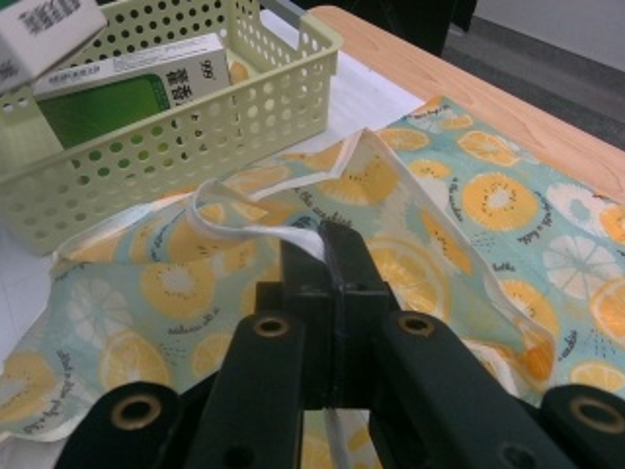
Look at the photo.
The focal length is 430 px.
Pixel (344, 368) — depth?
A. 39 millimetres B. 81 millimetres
B

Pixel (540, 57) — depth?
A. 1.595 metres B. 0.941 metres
A

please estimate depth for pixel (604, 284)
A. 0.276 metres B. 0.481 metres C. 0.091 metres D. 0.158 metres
A

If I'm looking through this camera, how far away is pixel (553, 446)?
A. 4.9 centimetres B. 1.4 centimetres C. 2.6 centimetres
A

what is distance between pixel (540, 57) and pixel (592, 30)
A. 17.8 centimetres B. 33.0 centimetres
A

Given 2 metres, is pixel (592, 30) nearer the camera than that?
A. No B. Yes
B

